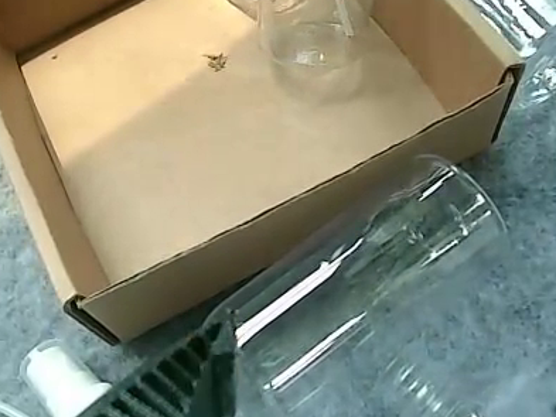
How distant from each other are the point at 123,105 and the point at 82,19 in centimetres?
5.3

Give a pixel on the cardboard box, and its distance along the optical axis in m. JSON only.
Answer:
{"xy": [29, 9], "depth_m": 0.270}

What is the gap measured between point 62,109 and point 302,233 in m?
0.123

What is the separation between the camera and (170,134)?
0.252m

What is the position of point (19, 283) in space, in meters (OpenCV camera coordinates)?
(-0.096, 0.028, 0.233)

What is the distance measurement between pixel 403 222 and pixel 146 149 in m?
0.105

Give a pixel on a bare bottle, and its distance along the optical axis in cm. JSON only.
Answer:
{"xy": [367, 300], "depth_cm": 21.1}

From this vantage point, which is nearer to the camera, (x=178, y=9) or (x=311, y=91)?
(x=311, y=91)

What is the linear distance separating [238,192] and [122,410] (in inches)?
5.52

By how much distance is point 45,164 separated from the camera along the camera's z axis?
0.785ft

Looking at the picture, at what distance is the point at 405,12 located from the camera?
0.234 metres

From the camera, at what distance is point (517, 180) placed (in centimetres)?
22.4

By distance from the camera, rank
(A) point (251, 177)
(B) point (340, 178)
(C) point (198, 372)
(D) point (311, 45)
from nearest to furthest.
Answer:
(C) point (198, 372), (B) point (340, 178), (A) point (251, 177), (D) point (311, 45)

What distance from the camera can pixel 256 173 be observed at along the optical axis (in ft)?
0.782

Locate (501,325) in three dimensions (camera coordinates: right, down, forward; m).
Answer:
(0.070, 0.037, 0.201)

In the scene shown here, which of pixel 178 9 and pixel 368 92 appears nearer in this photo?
pixel 368 92

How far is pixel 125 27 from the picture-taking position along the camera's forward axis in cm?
28.2

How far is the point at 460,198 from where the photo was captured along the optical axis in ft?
0.728

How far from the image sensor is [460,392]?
194mm
